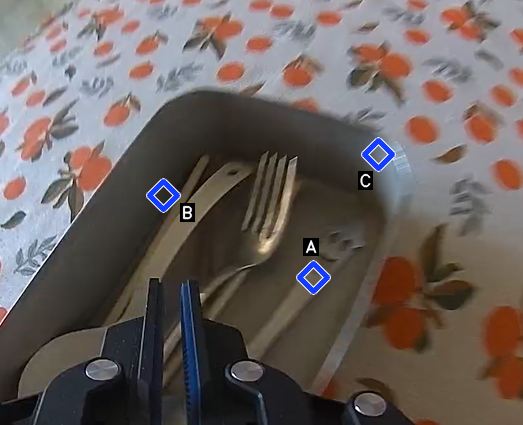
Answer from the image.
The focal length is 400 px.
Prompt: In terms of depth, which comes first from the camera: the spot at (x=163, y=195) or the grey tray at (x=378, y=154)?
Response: the grey tray at (x=378, y=154)

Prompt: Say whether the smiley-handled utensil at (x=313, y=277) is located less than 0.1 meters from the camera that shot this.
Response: no

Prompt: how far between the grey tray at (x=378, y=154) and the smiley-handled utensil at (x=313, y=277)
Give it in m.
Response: 0.064 meters

